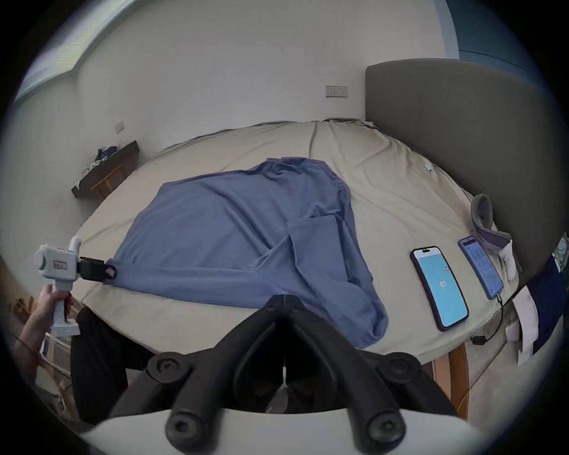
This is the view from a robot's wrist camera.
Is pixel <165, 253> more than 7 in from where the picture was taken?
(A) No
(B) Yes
(B)
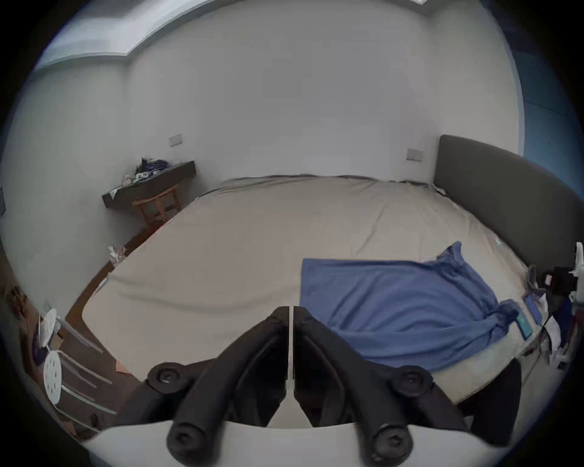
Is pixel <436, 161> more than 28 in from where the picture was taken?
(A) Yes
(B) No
(A)
